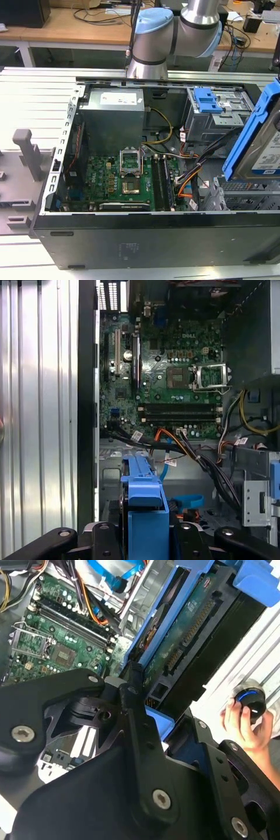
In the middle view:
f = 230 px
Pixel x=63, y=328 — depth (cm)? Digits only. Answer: 46.1
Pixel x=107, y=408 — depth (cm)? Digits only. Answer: 44.0
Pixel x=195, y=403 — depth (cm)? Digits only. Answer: 45.1
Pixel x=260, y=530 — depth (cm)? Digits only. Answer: 32.5
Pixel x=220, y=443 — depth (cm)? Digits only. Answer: 44.4
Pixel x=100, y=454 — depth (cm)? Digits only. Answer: 30.4
